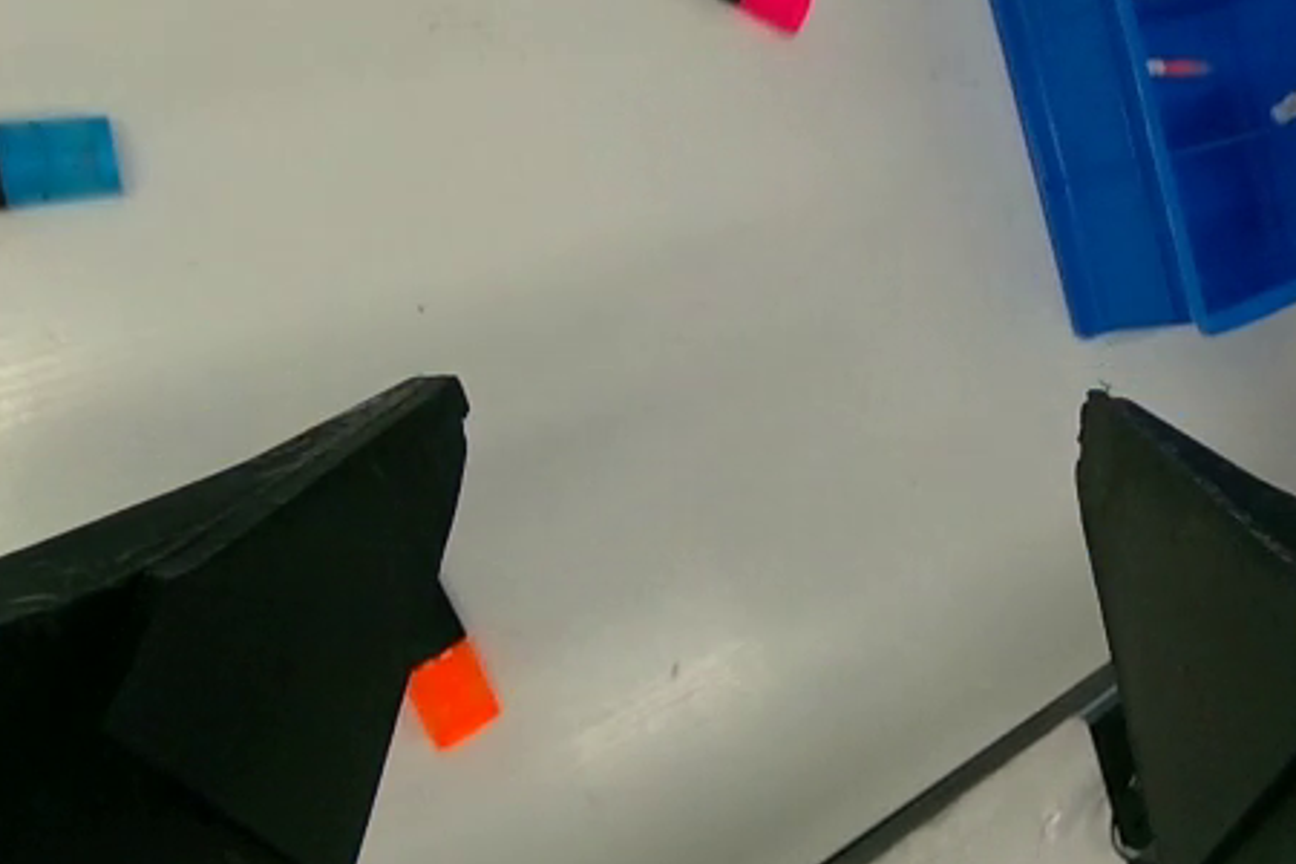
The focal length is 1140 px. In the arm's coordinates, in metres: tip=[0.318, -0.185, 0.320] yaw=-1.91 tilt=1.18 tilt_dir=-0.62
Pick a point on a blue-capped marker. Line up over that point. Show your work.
Blue-capped marker: at (12, 159)
Where the gripper would land: (305, 478)
Offset right in the picture ~ -0.098 m
Offset up in the picture ~ 0.093 m
Picture right, in the arm's axes = (cos(yaw), sin(yaw)) = (cos(-1.91), sin(-1.91)) = (-0.333, -0.943)
Picture up, in the arm's axes = (-sin(yaw), cos(yaw)) = (0.943, -0.333)
Move = offset right * picture right + offset up * picture up = -0.098 * (-0.333, -0.943) + 0.093 * (0.943, -0.333) = (0.120, 0.061) m
New position = tip + move = (0.318, -0.185) + (0.120, 0.061) = (0.438, -0.124) m
Distance to move = sqrt(0.120**2 + 0.061**2) = 0.135 m
Lined up before the move (within 0.02 m)? 0.135 >= 0.02, so no
